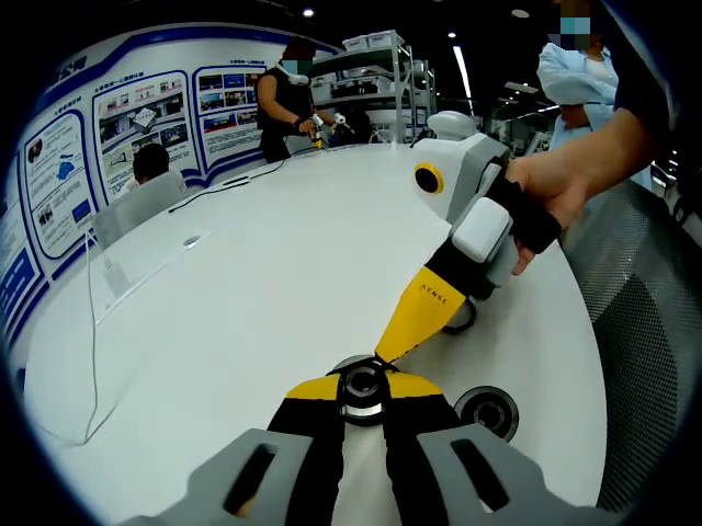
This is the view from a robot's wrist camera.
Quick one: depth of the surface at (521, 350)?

5.5 in.

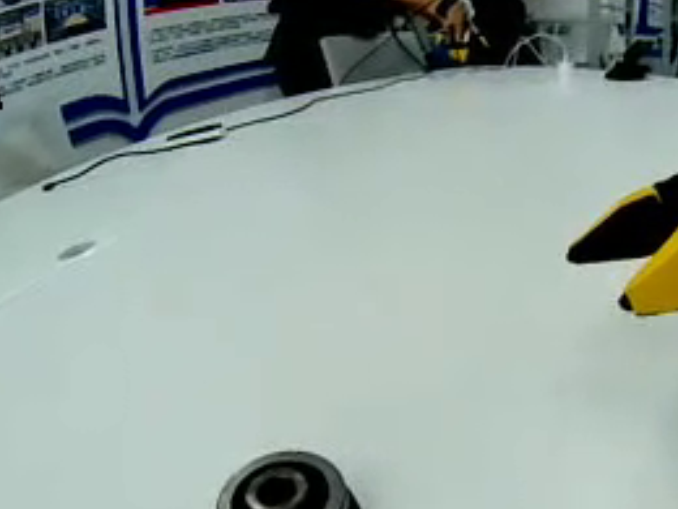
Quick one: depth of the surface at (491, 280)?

11.7 in.

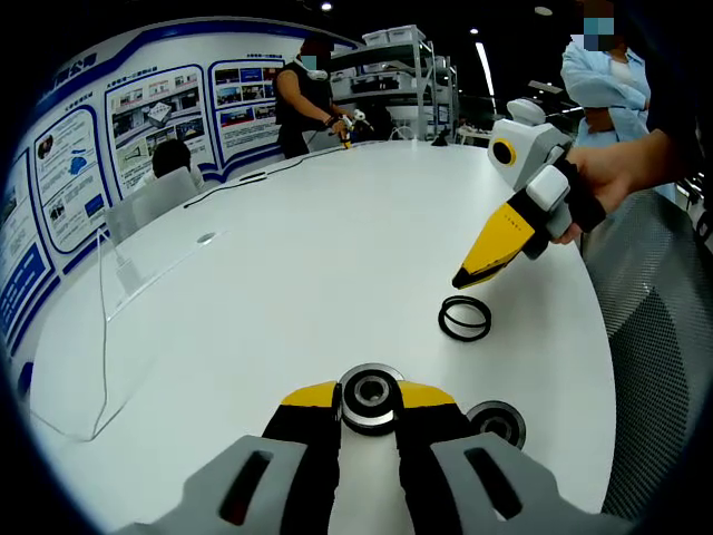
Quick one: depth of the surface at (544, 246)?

5.4 in.

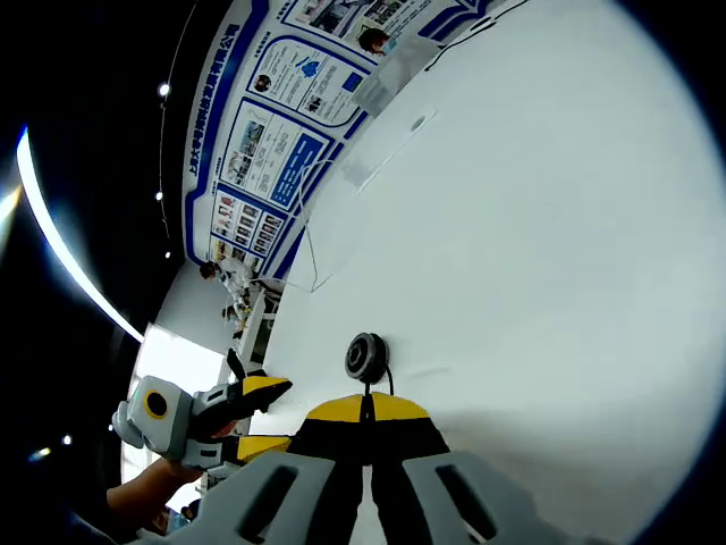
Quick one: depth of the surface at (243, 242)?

132.3 in.

